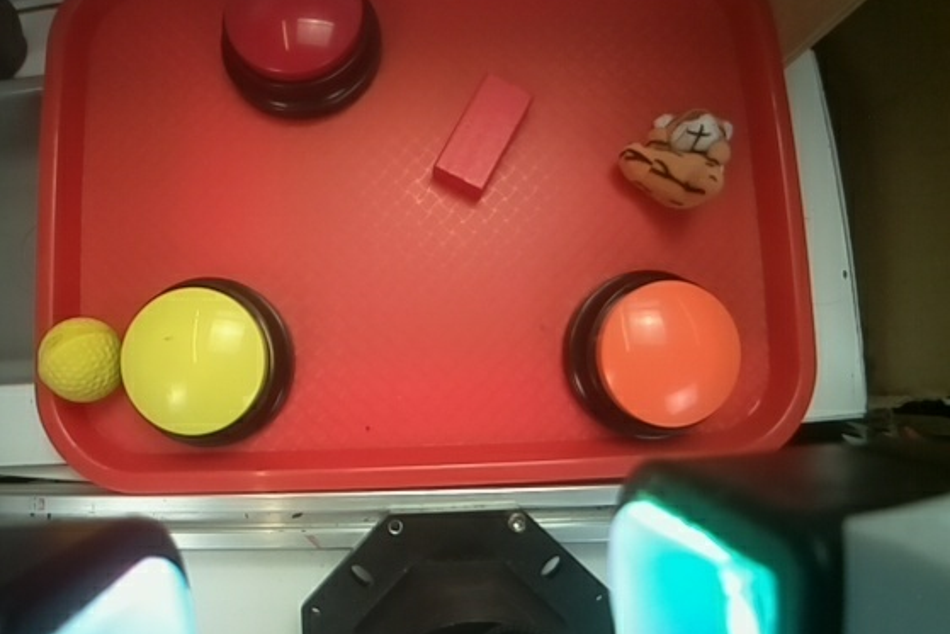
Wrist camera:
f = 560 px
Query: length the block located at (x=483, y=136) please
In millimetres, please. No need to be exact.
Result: 62 mm
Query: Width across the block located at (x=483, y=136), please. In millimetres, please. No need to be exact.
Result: 27 mm
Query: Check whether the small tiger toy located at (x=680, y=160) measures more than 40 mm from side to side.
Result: Yes
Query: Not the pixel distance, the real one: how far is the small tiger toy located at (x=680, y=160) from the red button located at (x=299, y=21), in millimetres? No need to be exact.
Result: 199 mm
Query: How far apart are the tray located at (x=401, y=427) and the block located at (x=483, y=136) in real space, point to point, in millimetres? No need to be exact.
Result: 153 mm
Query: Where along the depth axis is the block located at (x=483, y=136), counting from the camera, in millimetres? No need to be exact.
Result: 281 mm
